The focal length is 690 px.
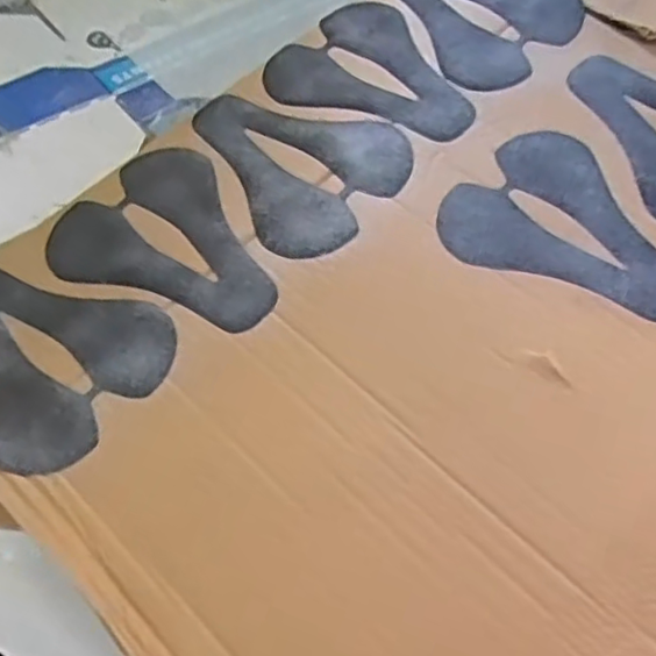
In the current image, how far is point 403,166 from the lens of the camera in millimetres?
727

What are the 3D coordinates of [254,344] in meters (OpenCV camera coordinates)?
(-0.067, 0.016, 0.638)

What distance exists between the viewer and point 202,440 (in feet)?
1.967

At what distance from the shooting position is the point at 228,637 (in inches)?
20.03

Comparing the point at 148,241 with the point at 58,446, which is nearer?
the point at 58,446

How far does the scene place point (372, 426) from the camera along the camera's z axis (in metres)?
0.595

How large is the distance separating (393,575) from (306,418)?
154 mm

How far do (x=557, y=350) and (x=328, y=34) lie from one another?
0.476 m

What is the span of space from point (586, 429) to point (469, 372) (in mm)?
111

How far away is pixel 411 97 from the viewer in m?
0.761

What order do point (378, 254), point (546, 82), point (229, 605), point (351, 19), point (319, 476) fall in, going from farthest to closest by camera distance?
1. point (351, 19)
2. point (546, 82)
3. point (378, 254)
4. point (319, 476)
5. point (229, 605)

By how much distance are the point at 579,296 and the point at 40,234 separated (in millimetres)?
546

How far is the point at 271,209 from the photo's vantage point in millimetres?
705

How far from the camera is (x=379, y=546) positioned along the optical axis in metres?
0.542

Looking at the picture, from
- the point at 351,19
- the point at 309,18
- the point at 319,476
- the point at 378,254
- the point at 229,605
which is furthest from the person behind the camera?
the point at 309,18

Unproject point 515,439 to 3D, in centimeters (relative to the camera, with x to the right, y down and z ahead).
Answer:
(16.1, 9.5, 57.5)

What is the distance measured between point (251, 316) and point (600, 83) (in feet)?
1.491

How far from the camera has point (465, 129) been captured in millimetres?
744

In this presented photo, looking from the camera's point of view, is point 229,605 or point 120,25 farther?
point 120,25

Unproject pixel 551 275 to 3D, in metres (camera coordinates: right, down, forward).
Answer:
(0.213, -0.050, 0.645)

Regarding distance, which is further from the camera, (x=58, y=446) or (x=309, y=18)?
(x=309, y=18)

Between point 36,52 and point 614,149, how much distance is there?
0.771m

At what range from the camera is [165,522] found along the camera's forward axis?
1.829 ft
